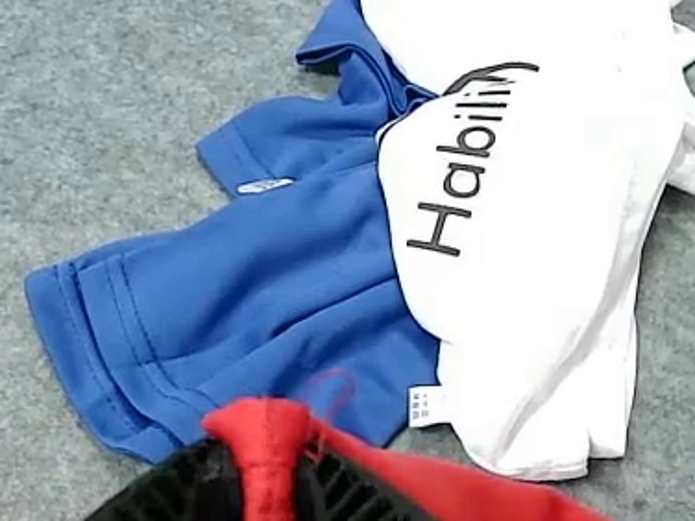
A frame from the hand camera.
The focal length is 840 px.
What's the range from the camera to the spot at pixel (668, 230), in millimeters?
345 mm.
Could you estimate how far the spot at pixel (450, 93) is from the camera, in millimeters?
339 mm.
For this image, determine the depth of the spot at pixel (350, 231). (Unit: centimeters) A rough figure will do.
31 cm.
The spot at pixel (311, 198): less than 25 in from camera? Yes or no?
Yes.
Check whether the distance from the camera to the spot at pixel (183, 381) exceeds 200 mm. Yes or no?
Yes.
